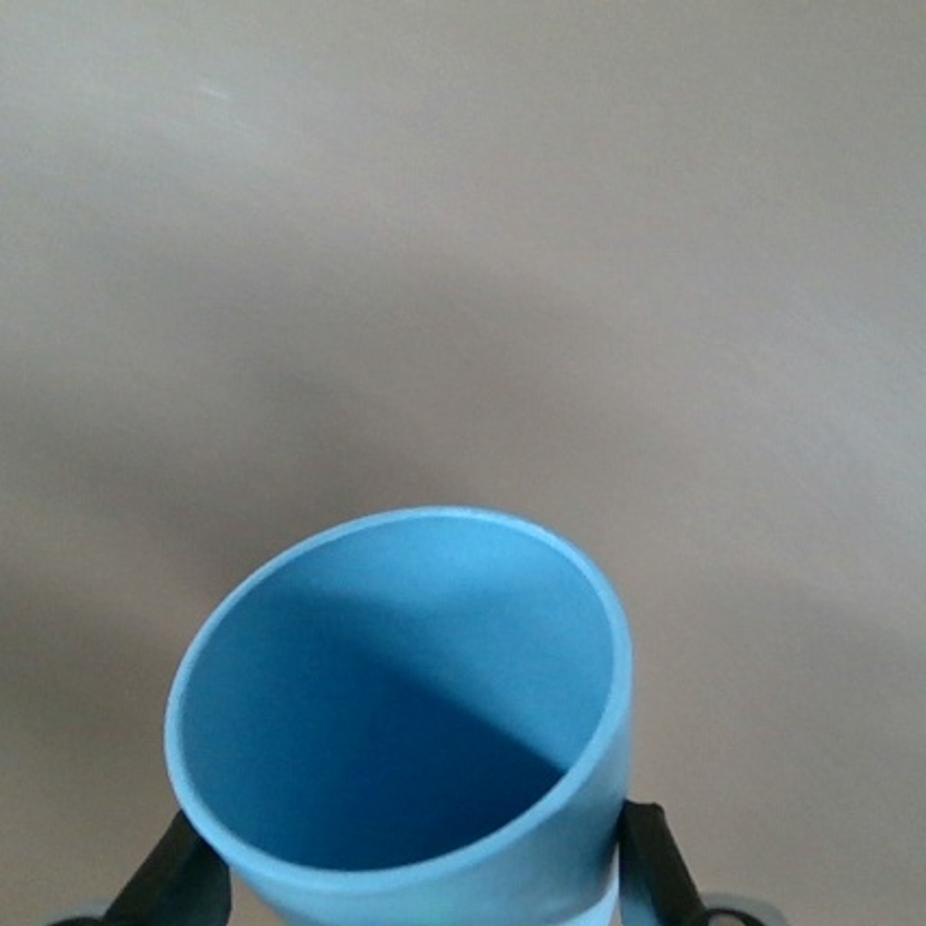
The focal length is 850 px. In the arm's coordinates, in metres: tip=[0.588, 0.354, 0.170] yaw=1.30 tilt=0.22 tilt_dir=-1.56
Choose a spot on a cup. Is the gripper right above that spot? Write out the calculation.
Cup: pixel (410, 750)
Spot straight below the gripper: (422, 833)
Offset right in the image ≈ -0.009 m
Offset up in the image ≈ 0.006 m
Image right, in the arm's axes = (cos(yaw), sin(yaw)) = (cos(1.30), sin(1.30)) = (0.267, 0.964)
Image up, in the arm's axes = (-sin(yaw), cos(yaw)) = (-0.964, 0.267)
Move = offset right × image right + offset up × image up = -0.009 × (0.267, 0.964) + 0.006 × (-0.964, 0.267) = (-0.008, -0.007) m
Goal = tip + move = (0.588, 0.354) + (-0.008, -0.007) = (0.580, 0.347) m
Distance to move = √((-0.008)² + (-0.007)²) = 0.011 m
Lined up (within 0.02 m)? 0.011 < 0.02, so yes
